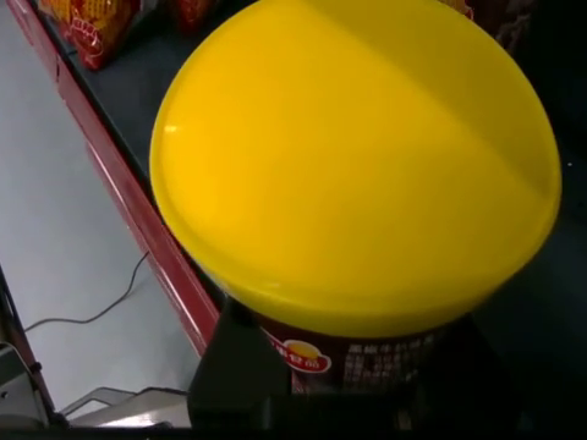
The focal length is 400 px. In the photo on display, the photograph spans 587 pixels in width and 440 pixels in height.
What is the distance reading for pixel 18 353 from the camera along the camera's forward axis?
0.412m

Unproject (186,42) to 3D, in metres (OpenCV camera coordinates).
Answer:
(-0.140, -0.233, 0.523)

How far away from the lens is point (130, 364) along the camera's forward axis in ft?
3.272

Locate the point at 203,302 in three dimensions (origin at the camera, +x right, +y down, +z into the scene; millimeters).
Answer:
(-68, 63, 305)

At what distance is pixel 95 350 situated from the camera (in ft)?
3.361

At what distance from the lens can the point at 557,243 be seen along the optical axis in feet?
1.035

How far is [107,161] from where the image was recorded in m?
0.415

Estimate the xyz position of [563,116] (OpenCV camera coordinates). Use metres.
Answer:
(0.201, -0.077, 0.295)

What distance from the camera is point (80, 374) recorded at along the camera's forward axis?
0.999 metres

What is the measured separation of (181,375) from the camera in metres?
0.973

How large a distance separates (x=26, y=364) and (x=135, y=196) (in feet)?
0.720

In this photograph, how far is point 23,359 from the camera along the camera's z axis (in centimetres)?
41.7

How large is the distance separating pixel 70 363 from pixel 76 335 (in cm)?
7.0

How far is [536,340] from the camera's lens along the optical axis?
28.7cm
